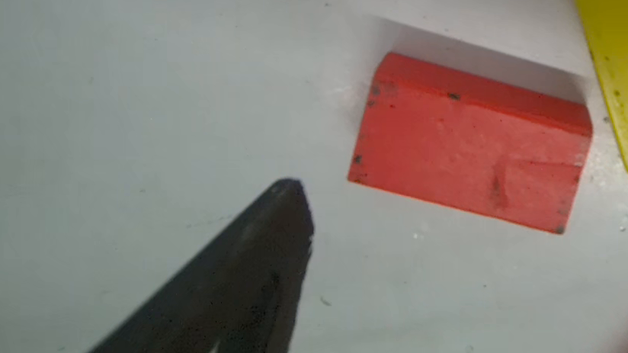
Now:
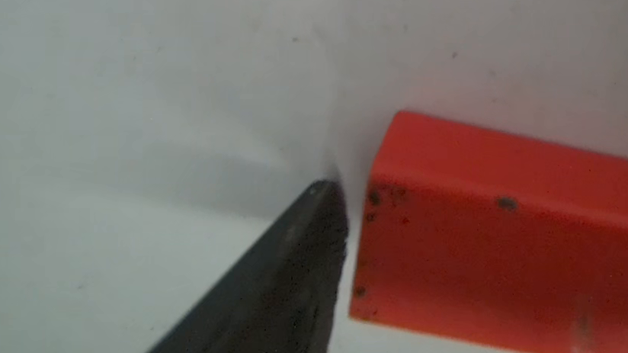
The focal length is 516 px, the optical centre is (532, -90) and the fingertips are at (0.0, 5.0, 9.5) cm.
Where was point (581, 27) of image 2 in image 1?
[501, 1]
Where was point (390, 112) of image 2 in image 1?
[384, 51]
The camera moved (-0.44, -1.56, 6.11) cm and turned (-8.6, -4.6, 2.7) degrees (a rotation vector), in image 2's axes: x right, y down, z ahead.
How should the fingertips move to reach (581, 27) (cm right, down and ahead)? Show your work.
Match in image 1: (501, 1)
Lens distortion: small
Without the rotation = (501, 1) rotated by (8.6, 4.6, -2.7) degrees = (545, -77)
Parallax in y = -77 - 27 = -104 px
Pixels from centre = -77 - (-90) = 13 px
Depth = (focal length * move down - pixels from centre * move ahead) / parallax = (516 * (-1.56) - 13 * 6.11) / (-104) = (-804.96 - 79.43) / (-104) = -884.39 / (-104) = 8.5 cm
Right of the camera = (x - centre x) * depth / focal length = (581 - 532) * 8.5 / 516 = 0.8 cm
Down from the camera = (y - centre y) * depth / focal length = (27 - (-90)) * 8.5 / 516 = 1.9 cm
From the fingertips = (right, down, depth) - fingertips = (0.8, 1.9, 8.5) - (0.0, 5.0, 9.5) = (0.8, -3.1, -1.0) cm
Would the fingertips close on that exact spot? no
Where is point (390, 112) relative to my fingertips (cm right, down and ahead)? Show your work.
Match in image 1: (384, 51)
Lens distortion: small
Without the rotation = (384, 51) rotated by (8.6, 4.6, -2.7) degrees = (436, -26)
Parallax in y = -26 - 112 = -138 px
Pixels from centre = -26 - (-90) = 64 px
Depth = (focal length * move down - pixels from centre * move ahead) / parallax = (516 * (-1.56) - 64 * 6.11) / (-138) = (-804.96 - 391.04) / (-138) = -1196 / (-138) = 8.7 cm
Right of the camera: about -2.4 cm
Down from the camera: about 3.2 cm
From the fingertips = (right, down, depth) - fingertips = (-2.4, 3.2, 8.7) - (0.0, 5.0, 9.5) = (-2.4, -1.8, -0.8) cm
Would the fingertips close on that exact spot? no
